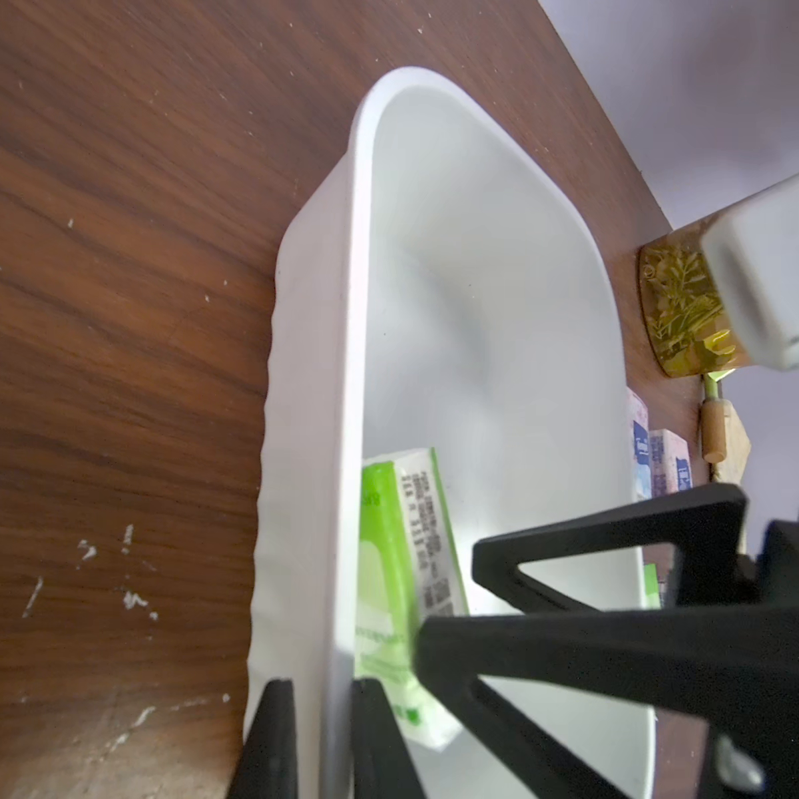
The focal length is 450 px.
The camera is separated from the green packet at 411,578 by 12 cm.
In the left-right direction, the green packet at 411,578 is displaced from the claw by 2 cm right.
